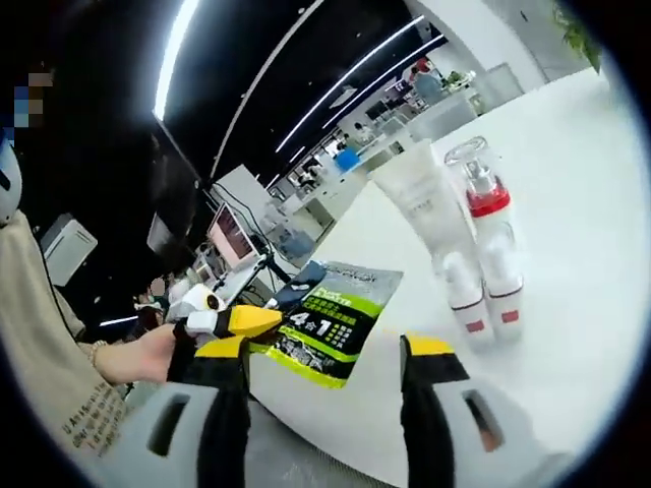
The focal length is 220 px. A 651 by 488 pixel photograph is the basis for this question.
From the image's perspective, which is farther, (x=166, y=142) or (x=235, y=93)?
(x=235, y=93)

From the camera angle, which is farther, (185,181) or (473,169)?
(185,181)

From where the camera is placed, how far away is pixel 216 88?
194.1cm

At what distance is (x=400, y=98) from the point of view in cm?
367.0

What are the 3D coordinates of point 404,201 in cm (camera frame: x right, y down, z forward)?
(6.7, -3.5, 16.7)

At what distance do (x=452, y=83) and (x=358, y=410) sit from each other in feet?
17.215

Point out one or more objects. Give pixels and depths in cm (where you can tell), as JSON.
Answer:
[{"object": "white bench", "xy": [580, 203]}, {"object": "white tube", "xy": [419, 208], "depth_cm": 16.3}]

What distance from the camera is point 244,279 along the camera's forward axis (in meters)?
0.675

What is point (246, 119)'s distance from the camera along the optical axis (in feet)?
10.761

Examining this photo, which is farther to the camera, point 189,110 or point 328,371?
point 189,110

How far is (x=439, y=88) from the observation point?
257.1cm

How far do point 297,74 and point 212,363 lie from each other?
13.310ft

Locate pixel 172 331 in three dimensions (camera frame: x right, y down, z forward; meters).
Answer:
(-0.172, 0.101, 0.183)

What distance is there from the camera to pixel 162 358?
0.173 meters

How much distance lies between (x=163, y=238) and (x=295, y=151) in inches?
182.04

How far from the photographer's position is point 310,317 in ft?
0.553

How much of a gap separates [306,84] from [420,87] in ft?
7.045

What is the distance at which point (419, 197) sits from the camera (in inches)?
6.21
